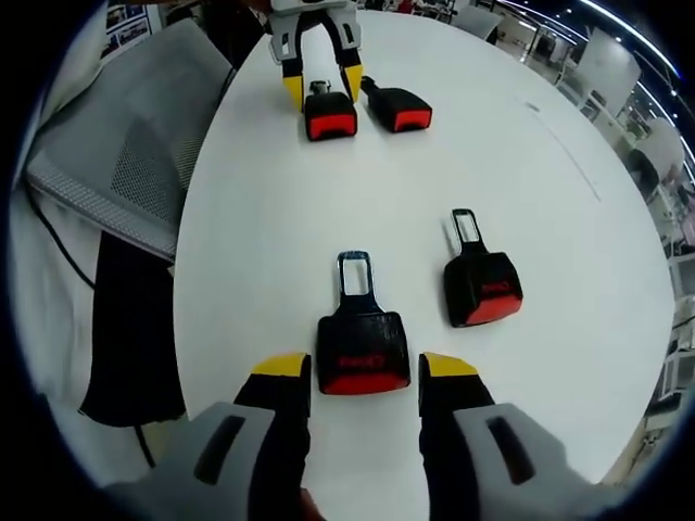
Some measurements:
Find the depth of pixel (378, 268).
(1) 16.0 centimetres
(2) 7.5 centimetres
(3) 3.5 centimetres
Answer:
(1) 16.0 centimetres
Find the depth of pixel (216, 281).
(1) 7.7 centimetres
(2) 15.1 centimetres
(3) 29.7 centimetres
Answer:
(2) 15.1 centimetres
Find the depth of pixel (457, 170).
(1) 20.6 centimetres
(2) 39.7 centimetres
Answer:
(1) 20.6 centimetres
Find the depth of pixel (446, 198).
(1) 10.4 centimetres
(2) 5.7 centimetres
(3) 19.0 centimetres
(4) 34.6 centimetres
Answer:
(3) 19.0 centimetres
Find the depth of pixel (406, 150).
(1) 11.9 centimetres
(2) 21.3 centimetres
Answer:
(2) 21.3 centimetres
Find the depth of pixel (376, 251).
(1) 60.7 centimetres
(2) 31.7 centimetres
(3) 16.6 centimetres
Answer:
(3) 16.6 centimetres
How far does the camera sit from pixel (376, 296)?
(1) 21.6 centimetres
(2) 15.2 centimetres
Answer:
(2) 15.2 centimetres
